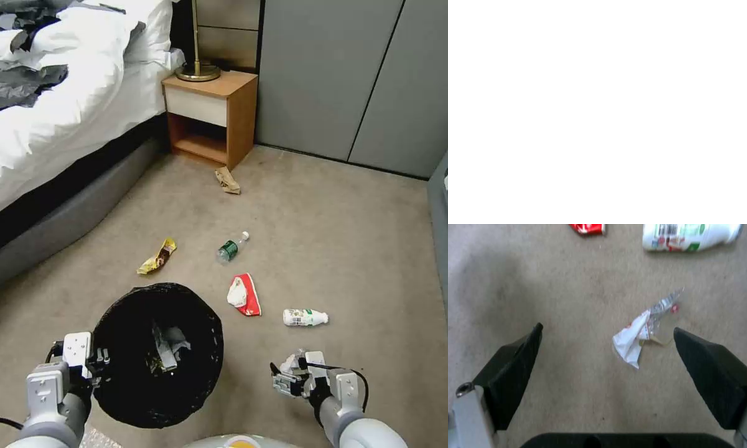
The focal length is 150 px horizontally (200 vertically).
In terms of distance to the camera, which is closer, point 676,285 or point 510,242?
point 676,285

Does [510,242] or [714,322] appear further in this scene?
[510,242]

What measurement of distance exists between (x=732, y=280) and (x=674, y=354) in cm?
12.4

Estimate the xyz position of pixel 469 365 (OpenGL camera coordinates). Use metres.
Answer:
(-0.236, -0.040, -0.283)

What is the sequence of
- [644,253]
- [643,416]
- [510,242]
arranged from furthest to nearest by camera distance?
[510,242] → [644,253] → [643,416]

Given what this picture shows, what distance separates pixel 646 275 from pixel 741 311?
0.139m

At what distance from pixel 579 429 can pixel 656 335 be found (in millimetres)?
154

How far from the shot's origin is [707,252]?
247mm

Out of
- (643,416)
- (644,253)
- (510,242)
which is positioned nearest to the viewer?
(643,416)

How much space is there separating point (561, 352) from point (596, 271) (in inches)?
4.82

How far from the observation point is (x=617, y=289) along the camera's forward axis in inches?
10.30

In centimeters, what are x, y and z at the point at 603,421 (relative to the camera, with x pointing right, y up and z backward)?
(0.9, -9.1, -22.0)

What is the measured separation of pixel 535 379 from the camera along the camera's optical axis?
25.4 cm

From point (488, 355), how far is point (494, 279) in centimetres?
12.1

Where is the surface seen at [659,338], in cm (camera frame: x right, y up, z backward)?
(9.3, -0.3, -23.1)

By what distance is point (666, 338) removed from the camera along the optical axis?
9.03 inches

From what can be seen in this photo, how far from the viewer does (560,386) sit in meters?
0.243

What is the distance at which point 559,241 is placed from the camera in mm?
309

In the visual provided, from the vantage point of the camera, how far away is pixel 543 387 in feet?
0.813

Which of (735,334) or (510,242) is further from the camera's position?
(510,242)

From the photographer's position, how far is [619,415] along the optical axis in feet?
0.717

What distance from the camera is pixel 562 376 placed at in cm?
24.6

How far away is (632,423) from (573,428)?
84 millimetres
